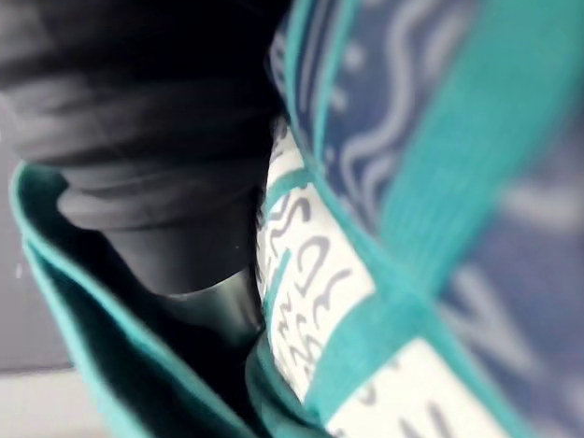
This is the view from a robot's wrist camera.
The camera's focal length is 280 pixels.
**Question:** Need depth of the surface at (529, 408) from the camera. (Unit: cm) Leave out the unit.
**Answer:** 6.6

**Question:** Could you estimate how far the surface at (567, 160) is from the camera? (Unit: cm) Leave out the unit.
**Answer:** 6.2

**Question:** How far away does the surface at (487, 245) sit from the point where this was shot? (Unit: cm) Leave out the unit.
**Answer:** 7.1

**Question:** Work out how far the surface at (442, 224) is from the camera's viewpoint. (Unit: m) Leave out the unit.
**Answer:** 0.077

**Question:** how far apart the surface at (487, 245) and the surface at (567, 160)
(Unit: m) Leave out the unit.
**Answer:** 0.024

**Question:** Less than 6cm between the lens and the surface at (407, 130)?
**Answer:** No

